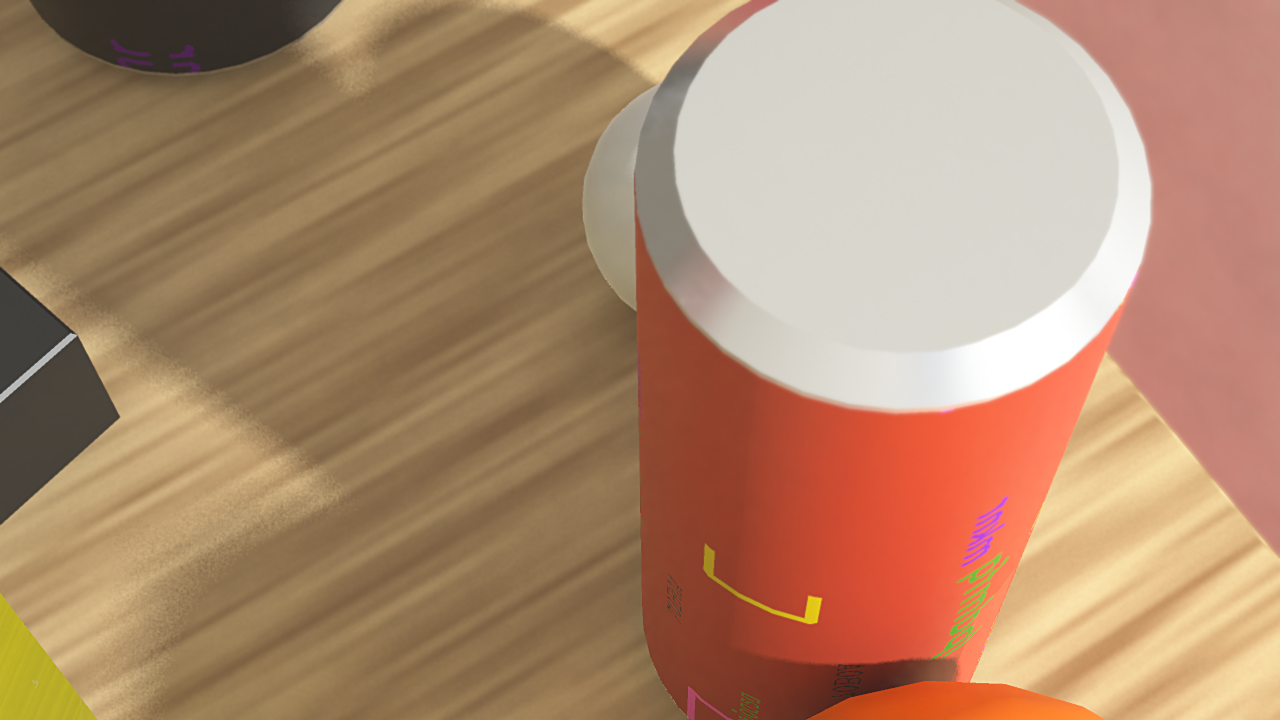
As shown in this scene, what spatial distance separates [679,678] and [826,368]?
0.114m

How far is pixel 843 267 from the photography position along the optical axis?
210mm

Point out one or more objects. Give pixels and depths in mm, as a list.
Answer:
- can (864,335): 206 mm

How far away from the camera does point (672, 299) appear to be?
8.41 inches

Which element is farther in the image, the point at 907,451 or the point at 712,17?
the point at 712,17

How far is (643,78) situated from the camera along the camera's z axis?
0.381 meters

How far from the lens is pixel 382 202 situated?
1.214 ft

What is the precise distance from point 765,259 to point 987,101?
30 mm

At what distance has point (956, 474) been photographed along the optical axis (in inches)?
8.78

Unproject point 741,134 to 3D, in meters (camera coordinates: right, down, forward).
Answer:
(0.010, -0.023, 0.217)

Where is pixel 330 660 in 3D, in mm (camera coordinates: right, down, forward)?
(-48, 47, 332)

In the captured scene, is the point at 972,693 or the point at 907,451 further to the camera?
the point at 972,693

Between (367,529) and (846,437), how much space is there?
0.145 metres

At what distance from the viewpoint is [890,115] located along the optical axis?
218 mm

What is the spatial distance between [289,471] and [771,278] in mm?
157

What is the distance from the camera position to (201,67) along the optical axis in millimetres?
375

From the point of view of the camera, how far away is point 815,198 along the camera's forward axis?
213 millimetres
